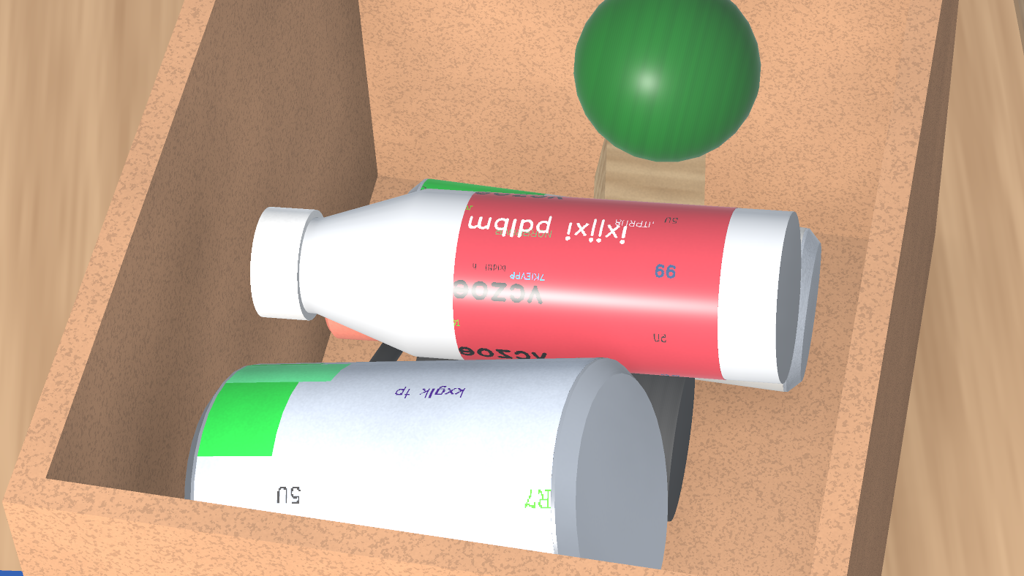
**What's the length of the vector from the bottle at 545,279 to the ball at 667,75, in cm? Roughly is fine.**
Estimated: 14 cm.

**how far between point 425,20 and point 706,537
(Unit: cm) Roughly is fine.**
Just about 19 cm.

**What is the depth value of point 567,289, in cm? Roughly is fine.**
83 cm from the camera.

**Can you tell how far the ball at 667,75 is from the camera, in cm? Roughly is fine.**
Around 95 cm.

**Is point 706,537 nearer the camera than the bottle at 545,279 is?**
no

**Estimate depth: point 246,205. (Unit: cm) Roughly is fine.**
The camera is 93 cm from point 246,205.

